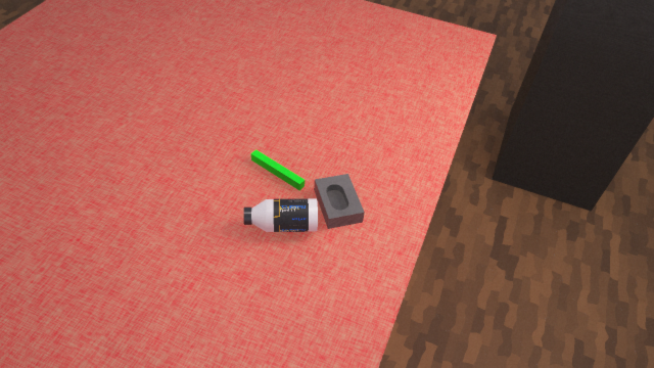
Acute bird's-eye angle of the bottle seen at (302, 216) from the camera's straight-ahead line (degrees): 83
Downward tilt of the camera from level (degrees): 48
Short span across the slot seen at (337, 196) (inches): 1.3
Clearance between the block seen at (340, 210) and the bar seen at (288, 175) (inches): 0.7
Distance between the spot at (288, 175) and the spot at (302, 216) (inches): 5.0
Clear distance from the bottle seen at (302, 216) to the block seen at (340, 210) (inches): 0.5
